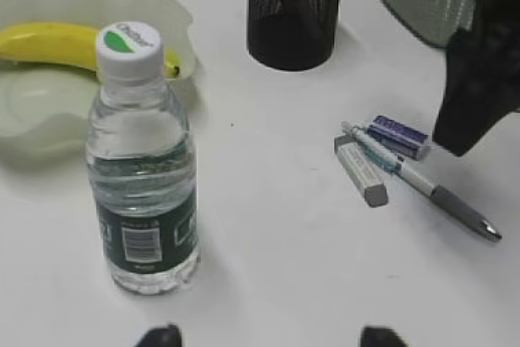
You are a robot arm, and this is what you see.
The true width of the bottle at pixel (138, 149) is 5.5 cm.
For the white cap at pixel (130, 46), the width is 3.0 cm.
